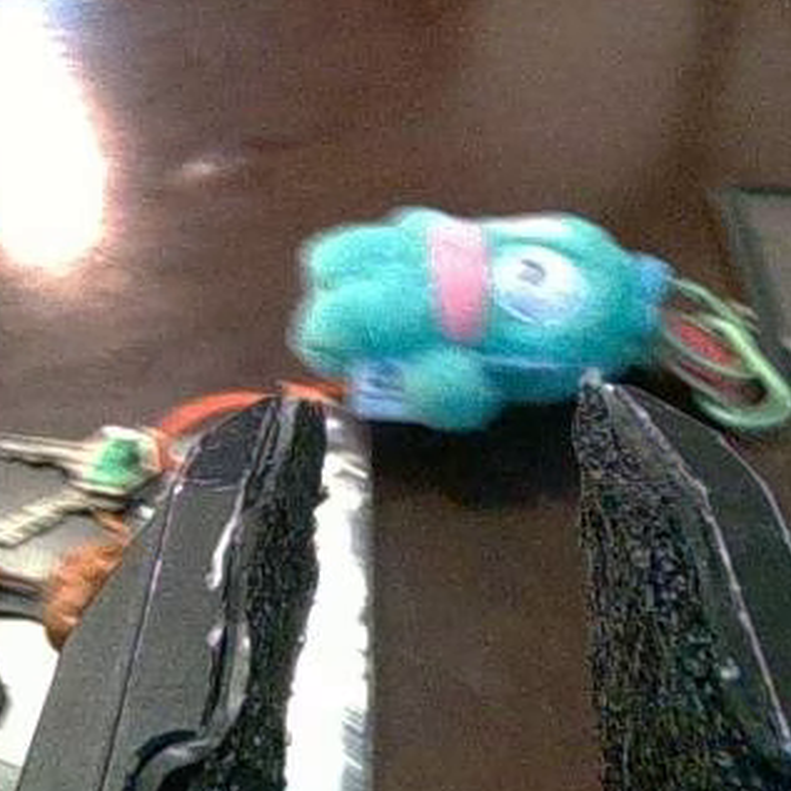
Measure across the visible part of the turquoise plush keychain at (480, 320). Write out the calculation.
Real size ≈ 13.7 cm
Endpoints: (298, 312), (752, 334)
Apparent size = √((752 − 298)² + (334 − 312)²) = 455 px
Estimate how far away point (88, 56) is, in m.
0.459
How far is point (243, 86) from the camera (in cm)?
43.3
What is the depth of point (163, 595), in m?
0.077
